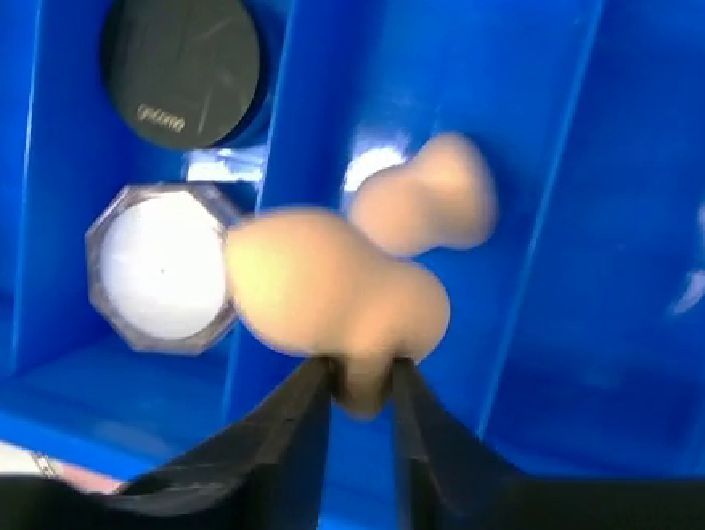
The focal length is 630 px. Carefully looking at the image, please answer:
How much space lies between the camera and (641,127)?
221 millimetres

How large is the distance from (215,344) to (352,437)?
2.73 inches

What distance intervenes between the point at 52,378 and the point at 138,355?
3.6 centimetres

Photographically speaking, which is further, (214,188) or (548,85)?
(214,188)

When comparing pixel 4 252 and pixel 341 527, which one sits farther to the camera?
pixel 4 252

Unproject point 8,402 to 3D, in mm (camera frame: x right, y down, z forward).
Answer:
(-114, 46, 212)

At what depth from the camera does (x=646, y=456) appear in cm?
23.8

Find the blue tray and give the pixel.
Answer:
(561, 151)

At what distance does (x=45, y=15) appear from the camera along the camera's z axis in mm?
206

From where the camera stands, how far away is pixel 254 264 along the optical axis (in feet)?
0.46

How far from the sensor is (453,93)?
0.764 feet

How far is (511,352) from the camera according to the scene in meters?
0.24

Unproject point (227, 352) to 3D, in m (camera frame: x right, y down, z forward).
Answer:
(-0.051, 0.036, 0.259)

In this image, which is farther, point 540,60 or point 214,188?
point 214,188

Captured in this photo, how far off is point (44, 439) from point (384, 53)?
0.580 feet

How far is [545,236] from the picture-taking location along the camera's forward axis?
234 millimetres

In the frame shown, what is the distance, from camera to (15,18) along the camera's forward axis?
0.27 meters

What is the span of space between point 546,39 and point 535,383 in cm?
12.8
